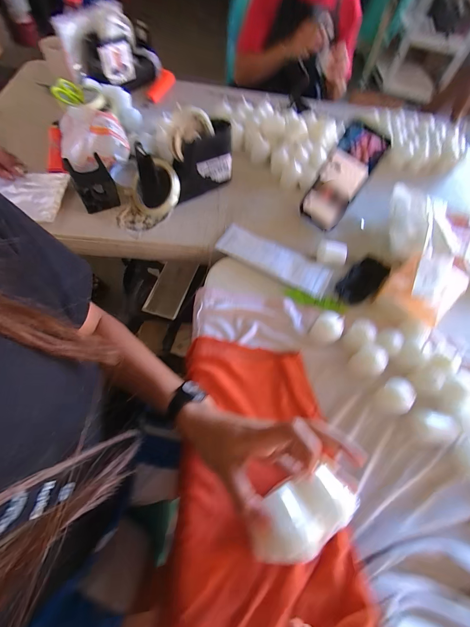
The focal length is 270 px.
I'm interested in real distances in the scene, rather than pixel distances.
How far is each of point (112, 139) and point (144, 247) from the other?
213 millimetres

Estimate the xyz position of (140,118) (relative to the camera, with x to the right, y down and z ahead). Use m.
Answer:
(-0.211, -0.436, 0.606)

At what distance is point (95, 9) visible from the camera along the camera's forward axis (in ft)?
1.924

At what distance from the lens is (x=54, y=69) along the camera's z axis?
616mm

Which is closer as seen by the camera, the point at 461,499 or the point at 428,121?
the point at 461,499

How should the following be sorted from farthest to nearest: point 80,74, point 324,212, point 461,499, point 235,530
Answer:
point 80,74 → point 324,212 → point 461,499 → point 235,530

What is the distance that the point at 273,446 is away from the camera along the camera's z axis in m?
0.242

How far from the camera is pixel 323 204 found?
50.5 cm

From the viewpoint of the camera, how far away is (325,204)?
50.3 cm

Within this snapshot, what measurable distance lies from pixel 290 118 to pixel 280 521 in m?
0.747

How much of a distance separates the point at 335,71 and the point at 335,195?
66.4 centimetres

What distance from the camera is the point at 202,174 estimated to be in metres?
0.496

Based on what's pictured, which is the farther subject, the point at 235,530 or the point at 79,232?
the point at 79,232

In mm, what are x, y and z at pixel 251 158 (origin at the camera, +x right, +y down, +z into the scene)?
(37, -343, 600)

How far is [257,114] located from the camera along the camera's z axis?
0.645 metres

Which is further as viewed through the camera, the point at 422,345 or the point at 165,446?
the point at 165,446

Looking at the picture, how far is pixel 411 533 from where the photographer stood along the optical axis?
12.19 inches

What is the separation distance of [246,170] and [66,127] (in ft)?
1.194

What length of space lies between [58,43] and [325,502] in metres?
0.936

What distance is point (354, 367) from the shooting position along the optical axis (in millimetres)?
396

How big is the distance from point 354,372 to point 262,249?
0.251 metres

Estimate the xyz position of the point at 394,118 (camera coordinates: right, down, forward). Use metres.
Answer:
(0.422, -0.518, 0.720)

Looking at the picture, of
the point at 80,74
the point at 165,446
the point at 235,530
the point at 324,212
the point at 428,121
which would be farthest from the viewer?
the point at 428,121
